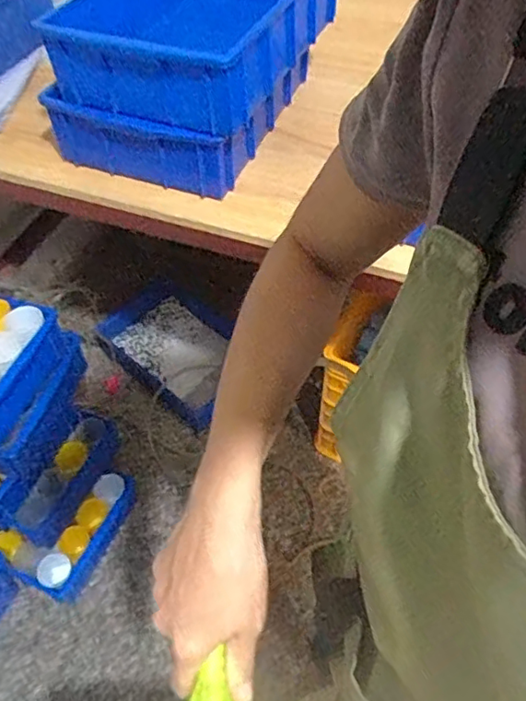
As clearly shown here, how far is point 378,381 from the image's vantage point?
28.6 cm

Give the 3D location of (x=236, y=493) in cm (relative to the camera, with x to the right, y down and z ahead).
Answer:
(-1.6, 9.0, 36.2)

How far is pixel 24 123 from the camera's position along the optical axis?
0.916m

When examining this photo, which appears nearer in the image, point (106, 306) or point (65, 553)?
point (65, 553)

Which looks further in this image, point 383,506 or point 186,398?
point 186,398

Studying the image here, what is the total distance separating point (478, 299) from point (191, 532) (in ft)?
0.769

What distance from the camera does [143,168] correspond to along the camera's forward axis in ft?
2.636

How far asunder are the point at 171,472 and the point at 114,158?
0.816 metres

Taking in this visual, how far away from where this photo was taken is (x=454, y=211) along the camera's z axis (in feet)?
0.771

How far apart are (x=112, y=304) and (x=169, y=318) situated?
0.160 metres

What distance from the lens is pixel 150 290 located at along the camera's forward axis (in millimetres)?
1583

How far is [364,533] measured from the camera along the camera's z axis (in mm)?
331

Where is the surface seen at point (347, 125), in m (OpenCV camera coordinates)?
(0.049, -0.130, 0.325)

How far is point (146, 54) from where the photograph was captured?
0.661 m

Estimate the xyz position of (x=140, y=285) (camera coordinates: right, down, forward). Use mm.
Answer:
(-333, -178, 1570)

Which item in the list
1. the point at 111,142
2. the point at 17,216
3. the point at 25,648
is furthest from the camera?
the point at 17,216

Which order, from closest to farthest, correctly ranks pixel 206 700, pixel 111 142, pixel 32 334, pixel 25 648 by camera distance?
pixel 206 700 < pixel 111 142 < pixel 32 334 < pixel 25 648

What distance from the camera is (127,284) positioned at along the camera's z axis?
1550 mm

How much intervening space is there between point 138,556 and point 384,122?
1.175 m

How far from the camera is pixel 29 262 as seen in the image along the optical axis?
1.396 metres

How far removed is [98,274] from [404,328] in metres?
1.347

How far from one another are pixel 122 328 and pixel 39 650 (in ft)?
2.492

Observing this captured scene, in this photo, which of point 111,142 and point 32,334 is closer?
point 111,142
